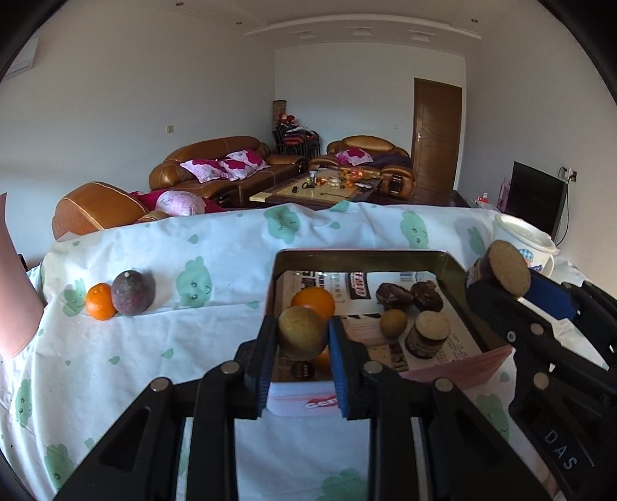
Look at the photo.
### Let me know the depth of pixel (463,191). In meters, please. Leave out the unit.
3.277

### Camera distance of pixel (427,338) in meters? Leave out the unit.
0.160

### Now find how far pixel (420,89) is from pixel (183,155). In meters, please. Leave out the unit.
3.996

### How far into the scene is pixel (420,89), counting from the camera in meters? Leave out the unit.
2.943

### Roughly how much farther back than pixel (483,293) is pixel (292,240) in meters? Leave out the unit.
0.177

